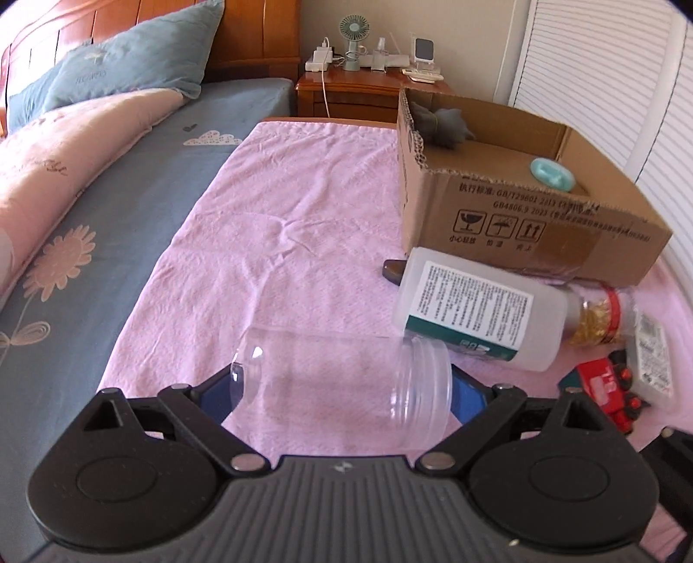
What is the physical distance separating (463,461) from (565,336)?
15.6 centimetres

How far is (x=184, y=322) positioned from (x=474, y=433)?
18.5 centimetres

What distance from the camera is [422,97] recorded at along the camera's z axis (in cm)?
34.1

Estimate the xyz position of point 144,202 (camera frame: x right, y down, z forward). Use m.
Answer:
(-0.306, -0.137, 0.417)

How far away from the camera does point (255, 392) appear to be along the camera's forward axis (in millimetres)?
115

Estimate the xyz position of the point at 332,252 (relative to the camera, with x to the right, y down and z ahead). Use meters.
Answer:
(-0.007, -0.028, 0.237)

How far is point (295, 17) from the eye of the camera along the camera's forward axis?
0.744 m

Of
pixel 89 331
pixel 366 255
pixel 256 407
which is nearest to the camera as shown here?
pixel 256 407

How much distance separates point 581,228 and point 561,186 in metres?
0.145

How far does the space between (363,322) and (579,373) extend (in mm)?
140

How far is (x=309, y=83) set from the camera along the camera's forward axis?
2.519ft

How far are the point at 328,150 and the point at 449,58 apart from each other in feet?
3.502

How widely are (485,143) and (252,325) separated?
380mm

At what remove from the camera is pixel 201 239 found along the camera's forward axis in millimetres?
244

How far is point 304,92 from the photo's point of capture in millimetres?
780

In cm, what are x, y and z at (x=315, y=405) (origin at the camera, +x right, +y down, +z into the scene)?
(-1.0, 4.3, 11.5)

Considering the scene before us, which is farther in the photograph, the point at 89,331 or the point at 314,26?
the point at 314,26

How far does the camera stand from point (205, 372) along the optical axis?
17.2 cm

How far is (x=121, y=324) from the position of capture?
283 millimetres

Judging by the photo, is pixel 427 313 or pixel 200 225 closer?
pixel 427 313

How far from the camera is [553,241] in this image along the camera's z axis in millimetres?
200

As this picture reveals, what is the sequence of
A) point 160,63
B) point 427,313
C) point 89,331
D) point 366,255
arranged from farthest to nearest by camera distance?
point 160,63 → point 89,331 → point 366,255 → point 427,313

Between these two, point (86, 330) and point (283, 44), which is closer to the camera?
point (86, 330)
